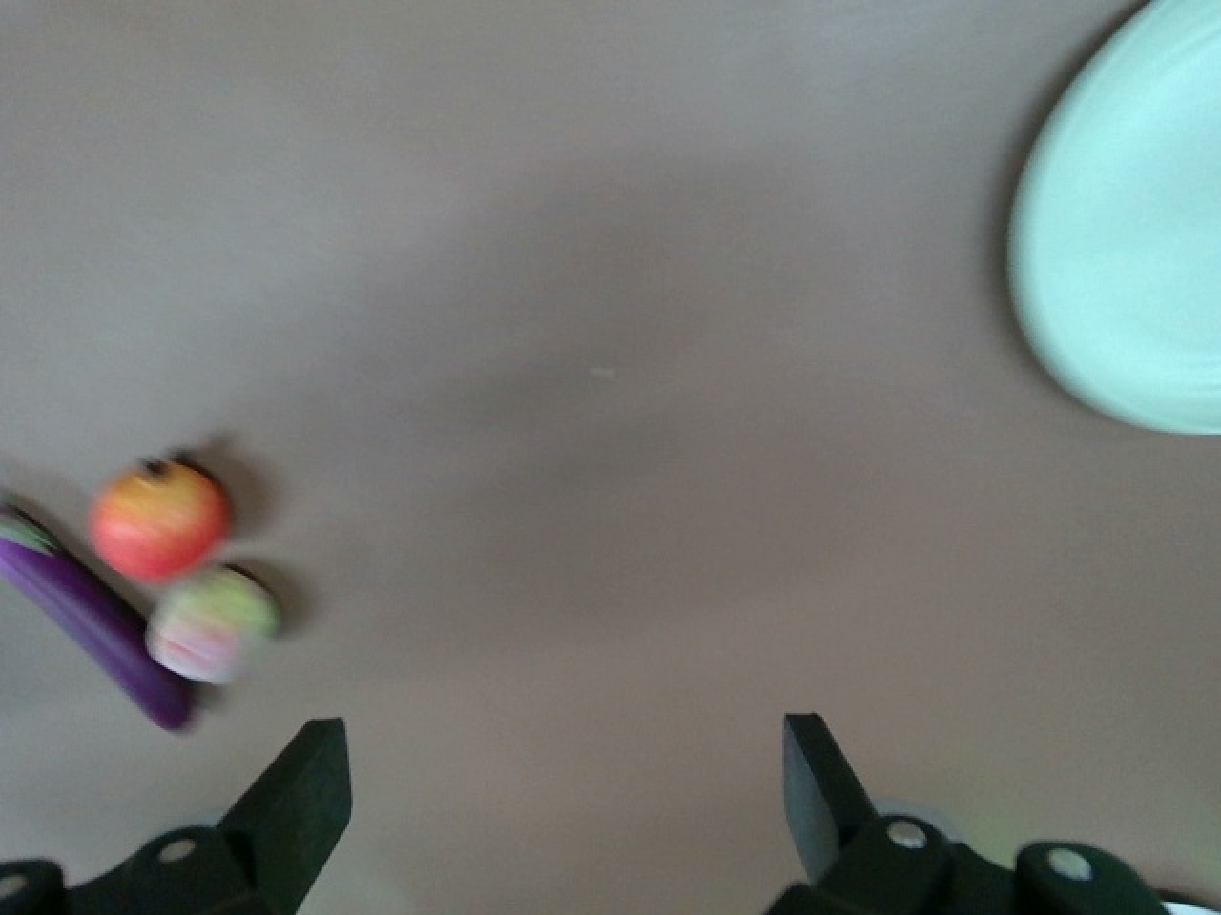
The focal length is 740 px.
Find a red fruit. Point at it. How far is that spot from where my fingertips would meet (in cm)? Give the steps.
Where the fingertips would meet: at (566, 729), depth ~ 16.4 cm
Red fruit: at (159, 515), depth ~ 46.6 cm
Ahead = object depth - fingertip depth = 46.6 - 16.4 = 30.2 cm
Right of the fingertips ~ -27.9 cm
Down from the fingertips ~ -2.5 cm
Total distance = sqrt(ahead**2 + right**2 + down**2) = sqrt(30.2**2 + (-27.9)**2 + (-2.5)**2) = 41.2 cm
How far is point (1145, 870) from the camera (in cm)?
54.2
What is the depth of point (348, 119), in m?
0.401
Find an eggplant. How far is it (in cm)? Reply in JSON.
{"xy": [103, 624], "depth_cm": 53.0}
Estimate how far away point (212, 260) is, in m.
0.448
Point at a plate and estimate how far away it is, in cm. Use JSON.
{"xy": [1117, 204], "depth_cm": 35.8}
